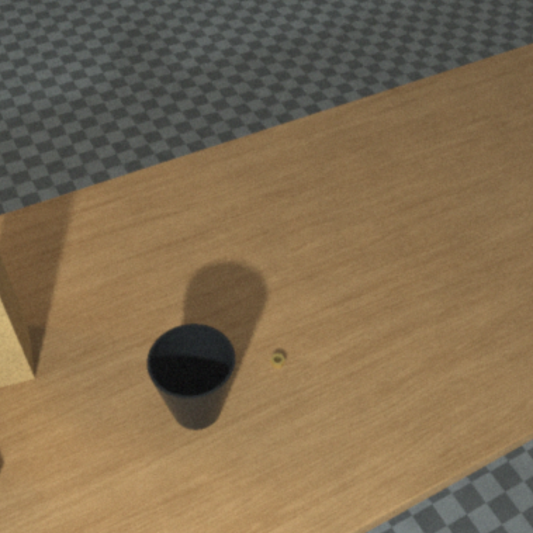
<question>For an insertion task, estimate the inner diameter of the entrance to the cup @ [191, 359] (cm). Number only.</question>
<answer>9</answer>
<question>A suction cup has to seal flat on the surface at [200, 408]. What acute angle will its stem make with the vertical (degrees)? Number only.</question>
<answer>80</answer>
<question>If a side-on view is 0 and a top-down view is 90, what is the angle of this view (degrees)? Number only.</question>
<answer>50</answer>
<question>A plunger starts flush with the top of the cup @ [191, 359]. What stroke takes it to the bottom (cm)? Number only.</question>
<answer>10</answer>
